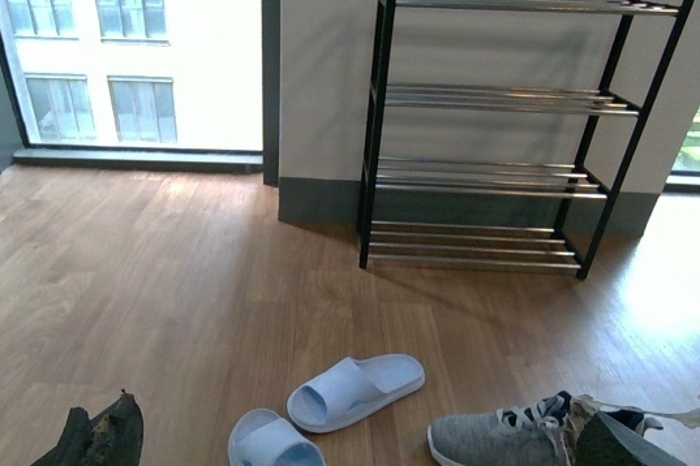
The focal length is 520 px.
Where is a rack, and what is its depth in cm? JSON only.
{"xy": [489, 245], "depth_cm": 126.2}
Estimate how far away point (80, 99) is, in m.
1.703
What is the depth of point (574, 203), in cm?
127.9
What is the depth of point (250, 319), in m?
0.991
